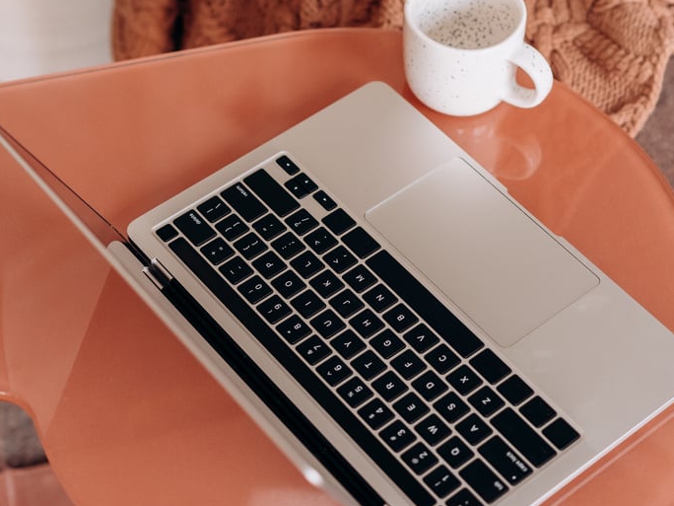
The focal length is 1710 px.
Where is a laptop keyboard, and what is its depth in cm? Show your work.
Location: (369, 342)
Endpoints: (209, 196), (521, 480)
Apparent span = √((521 - 209)² + (480 - 196)²) = 422 px
Real span ≈ 26.0 cm
Depth = focal length · real span / apparent span = 1710 · 26.0 / 422 = 105.4 cm
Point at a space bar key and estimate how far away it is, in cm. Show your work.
Location: (424, 303)
Endpoints: (373, 254), (474, 350)
Apparent span = √((474 - 373)² + (350 - 254)²) = 139 px
Real span ≈ 8.7 cm
Depth = focal length · real span / apparent span = 1710 · 8.7 / 139 = 107.0 cm
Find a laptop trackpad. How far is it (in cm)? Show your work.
Location: (481, 250)
Endpoints: (398, 193), (564, 307)
Apparent span = √((564 - 398)² + (307 - 193)²) = 201 px
Real span ≈ 13.0 cm
Depth = focal length · real span / apparent span = 1710 · 13.0 / 201 = 110.6 cm
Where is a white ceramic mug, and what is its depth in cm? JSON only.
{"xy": [469, 44], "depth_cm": 120.0}
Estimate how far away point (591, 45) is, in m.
1.327
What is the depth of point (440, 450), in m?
1.003
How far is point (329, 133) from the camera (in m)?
1.172
